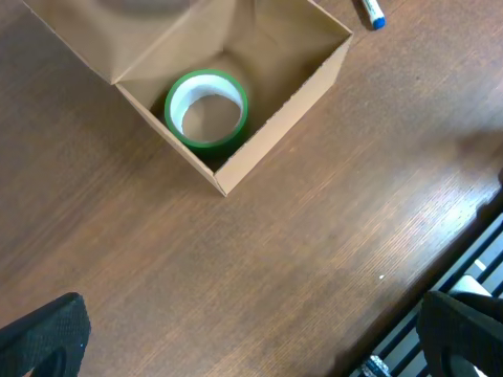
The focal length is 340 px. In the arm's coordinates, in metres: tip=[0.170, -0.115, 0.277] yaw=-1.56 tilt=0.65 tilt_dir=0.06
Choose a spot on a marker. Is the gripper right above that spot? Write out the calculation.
Marker: pixel (376, 15)
Spot straight below the gripper: (265, 270)
Gap right in the picture ≈ 0.137 m
Gap up in the picture ≈ 0.309 m
Picture right, in the arm's axes = (cos(yaw), sin(yaw)) = (cos(-1.56), sin(-1.56)) = (0.011, -1.000)
Picture up, in the arm's axes = (-sin(yaw), cos(yaw)) = (1.000, 0.011)
Move = gap right × picture right + gap up × picture up = 0.137 × (0.011, -1.000) + 0.309 × (1.000, 0.011) = (0.311, -0.134) m
Goal = tip + move = (0.170, -0.115) + (0.311, -0.134) = (0.481, -0.249) m
Distance to move = √(0.311² + (-0.134)²) = 0.339 m
Lined up (within 0.02 m)? 0.339 ≥ 0.02, so no
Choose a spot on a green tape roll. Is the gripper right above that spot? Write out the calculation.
Green tape roll: pixel (204, 83)
Spot straight below the gripper: (265, 270)
Gap right in the picture ≈ -0.068 m
Gap up in the picture ≈ 0.208 m
Picture right, in the arm's axes = (cos(yaw), sin(yaw)) = (cos(-1.56), sin(-1.56)) = (0.011, -1.000)
Picture up, in the arm's axes = (-sin(yaw), cos(yaw)) = (1.000, 0.011)
Move = gap right × picture right + gap up × picture up = -0.068 × (0.011, -1.000) + 0.208 × (1.000, 0.011) = (0.207, 0.070) m
Goal = tip + move = (0.170, -0.115) + (0.207, 0.070) = (0.377, -0.045) m
Distance to move = √(0.207² + 0.070²) = 0.219 m
Lined up (within 0.02 m)? 0.219 ≥ 0.02, so no
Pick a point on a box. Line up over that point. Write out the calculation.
Box: pixel (274, 41)
Spot straight below the gripper: (265, 270)
Gap right in the picture ≈ 0.011 m
Gap up in the picture ≈ 0.282 m
Picture right, in the arm's axes = (cos(yaw), sin(yaw)) = (cos(-1.56), sin(-1.56)) = (0.011, -1.000)
Picture up, in the arm's axes = (-sin(yaw), cos(yaw)) = (1.000, 0.011)
Move = gap right × picture right + gap up × picture up = 0.011 × (0.011, -1.000) + 0.282 × (1.000, 0.011) = (0.282, -0.008) m
Goal = tip + move = (0.170, -0.115) + (0.282, -0.008) = (0.452, -0.123) m
Distance to move = √(0.282² + (-0.008)²) = 0.282 m
Lined up already (within 0.02 m)? 0.282 ≥ 0.02, so no
